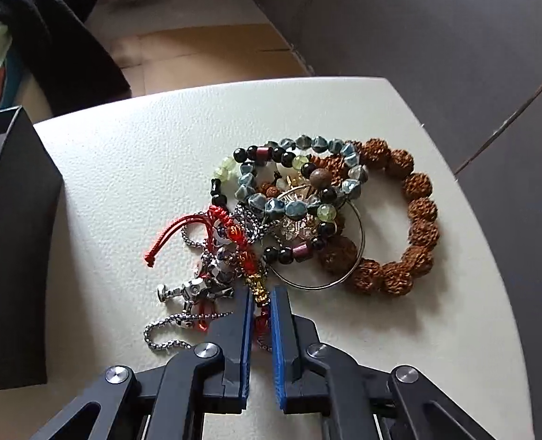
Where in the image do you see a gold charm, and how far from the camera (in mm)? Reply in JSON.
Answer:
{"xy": [257, 282], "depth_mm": 120}

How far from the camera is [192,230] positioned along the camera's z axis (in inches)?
5.37

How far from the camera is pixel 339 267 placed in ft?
0.429

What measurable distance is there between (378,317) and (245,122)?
0.447ft

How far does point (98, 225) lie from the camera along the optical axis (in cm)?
12.7

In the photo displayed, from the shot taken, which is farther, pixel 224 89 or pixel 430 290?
pixel 224 89

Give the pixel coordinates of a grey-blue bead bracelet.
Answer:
[295,180]

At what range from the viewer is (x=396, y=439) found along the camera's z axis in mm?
51

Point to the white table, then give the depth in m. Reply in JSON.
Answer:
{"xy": [144, 175], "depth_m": 0.143}

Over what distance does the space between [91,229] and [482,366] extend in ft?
0.803

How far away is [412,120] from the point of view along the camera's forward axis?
0.679 ft

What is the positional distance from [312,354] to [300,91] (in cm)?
17.6

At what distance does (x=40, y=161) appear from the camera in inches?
4.02

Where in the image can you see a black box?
(8, 250)

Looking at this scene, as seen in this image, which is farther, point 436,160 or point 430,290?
point 436,160

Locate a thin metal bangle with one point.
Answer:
(328, 263)

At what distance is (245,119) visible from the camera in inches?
6.80

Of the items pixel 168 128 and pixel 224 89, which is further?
pixel 224 89

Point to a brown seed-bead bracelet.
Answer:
(397,216)

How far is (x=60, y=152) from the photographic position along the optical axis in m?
0.138

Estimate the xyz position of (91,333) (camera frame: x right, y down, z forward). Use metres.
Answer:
(-0.081, 0.052, 0.105)

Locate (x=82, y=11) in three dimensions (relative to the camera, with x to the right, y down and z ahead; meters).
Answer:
(-0.600, -0.679, 0.595)

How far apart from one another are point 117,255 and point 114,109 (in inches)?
3.95
